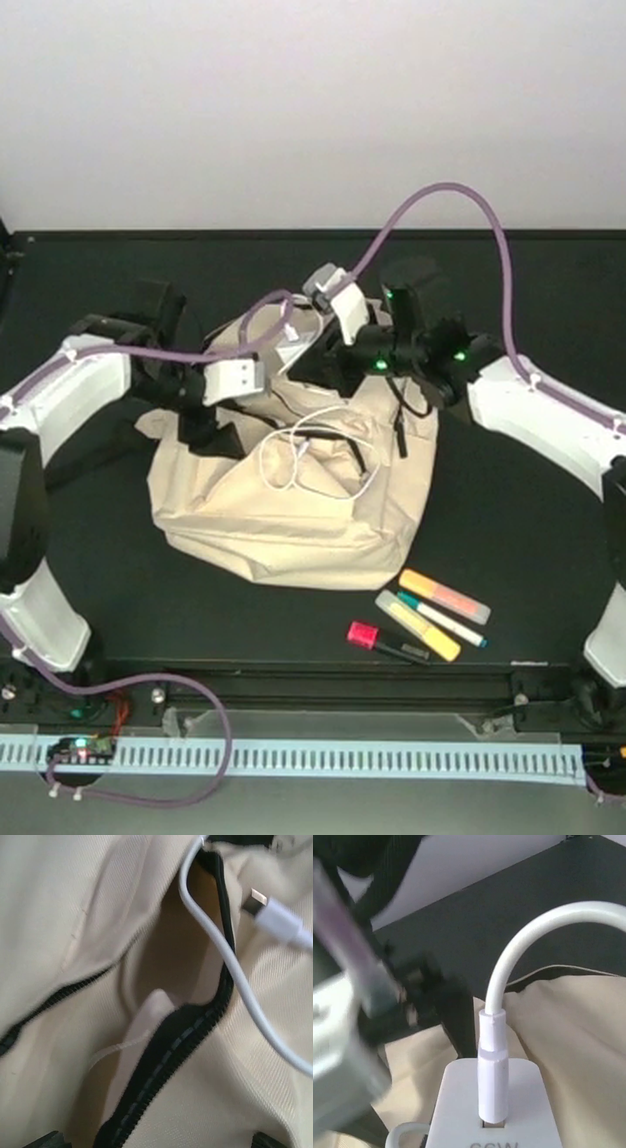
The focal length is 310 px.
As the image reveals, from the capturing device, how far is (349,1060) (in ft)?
0.323

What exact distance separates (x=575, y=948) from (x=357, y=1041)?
36.3 centimetres

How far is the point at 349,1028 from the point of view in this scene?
0.329 ft

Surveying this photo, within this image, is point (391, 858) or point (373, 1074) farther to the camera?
point (391, 858)

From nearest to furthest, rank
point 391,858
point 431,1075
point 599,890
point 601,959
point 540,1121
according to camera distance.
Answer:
point 540,1121
point 391,858
point 431,1075
point 601,959
point 599,890

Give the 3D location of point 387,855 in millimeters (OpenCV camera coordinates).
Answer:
(-38, -63, 146)

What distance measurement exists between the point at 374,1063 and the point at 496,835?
58.5 centimetres

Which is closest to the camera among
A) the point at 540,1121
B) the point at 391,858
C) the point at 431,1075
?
the point at 540,1121

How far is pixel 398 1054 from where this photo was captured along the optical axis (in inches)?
12.49

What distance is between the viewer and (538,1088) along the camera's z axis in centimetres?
10.4

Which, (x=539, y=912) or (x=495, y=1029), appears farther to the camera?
(x=539, y=912)

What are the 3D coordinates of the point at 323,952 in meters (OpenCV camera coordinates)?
(-0.068, -0.018, 0.147)

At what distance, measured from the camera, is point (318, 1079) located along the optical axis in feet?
0.318

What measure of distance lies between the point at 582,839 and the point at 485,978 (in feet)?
1.262

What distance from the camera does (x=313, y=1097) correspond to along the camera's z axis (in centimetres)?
10.0

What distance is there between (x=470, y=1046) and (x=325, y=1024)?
95mm

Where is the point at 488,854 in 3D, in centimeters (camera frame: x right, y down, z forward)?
(3.9, -27.0, 60.3)

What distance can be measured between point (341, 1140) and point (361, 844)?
247 mm

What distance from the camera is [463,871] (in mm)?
608

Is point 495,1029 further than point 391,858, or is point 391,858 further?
point 391,858

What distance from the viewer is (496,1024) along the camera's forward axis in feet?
0.300

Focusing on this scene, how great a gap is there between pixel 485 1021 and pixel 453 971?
1.169ft

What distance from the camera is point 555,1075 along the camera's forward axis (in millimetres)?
241
